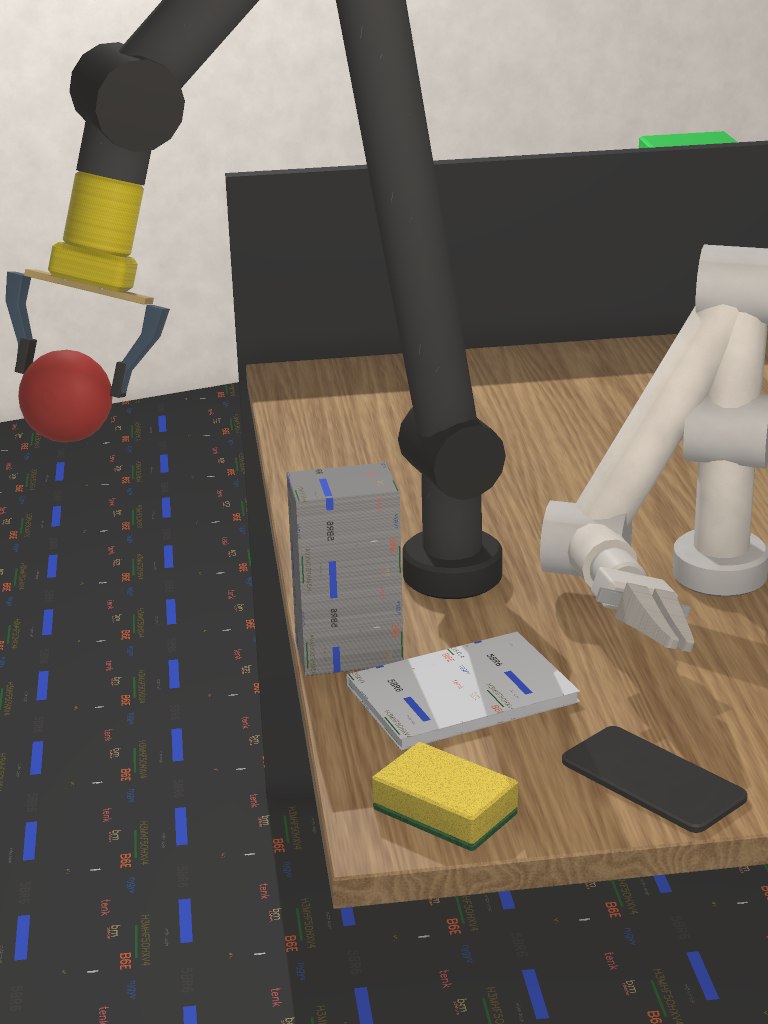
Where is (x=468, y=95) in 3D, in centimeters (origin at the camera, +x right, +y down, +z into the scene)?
(19.6, -96.4, 414.4)

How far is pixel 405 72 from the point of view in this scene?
1.551 meters

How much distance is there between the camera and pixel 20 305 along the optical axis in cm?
156.3

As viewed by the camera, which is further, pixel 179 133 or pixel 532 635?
pixel 179 133

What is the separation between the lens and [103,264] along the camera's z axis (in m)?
1.528

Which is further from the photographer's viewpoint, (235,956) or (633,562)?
(235,956)

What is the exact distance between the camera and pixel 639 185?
2340mm

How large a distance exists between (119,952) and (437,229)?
3.920 ft

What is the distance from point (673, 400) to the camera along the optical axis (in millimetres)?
1704

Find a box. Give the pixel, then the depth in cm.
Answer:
(346, 567), 161.2 cm

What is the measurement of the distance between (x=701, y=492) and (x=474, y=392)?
1.856 feet

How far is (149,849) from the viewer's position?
8.462 ft

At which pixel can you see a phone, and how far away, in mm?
(655, 778), 1476 mm

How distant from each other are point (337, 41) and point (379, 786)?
2.829 m

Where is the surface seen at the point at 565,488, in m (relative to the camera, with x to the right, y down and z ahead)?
(0.203, -0.026, 2.004)

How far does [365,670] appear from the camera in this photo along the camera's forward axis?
163.7cm

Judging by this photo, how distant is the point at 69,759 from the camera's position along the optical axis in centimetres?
279.5

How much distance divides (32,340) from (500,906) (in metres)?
1.207

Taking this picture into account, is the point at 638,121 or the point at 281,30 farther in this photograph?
the point at 638,121
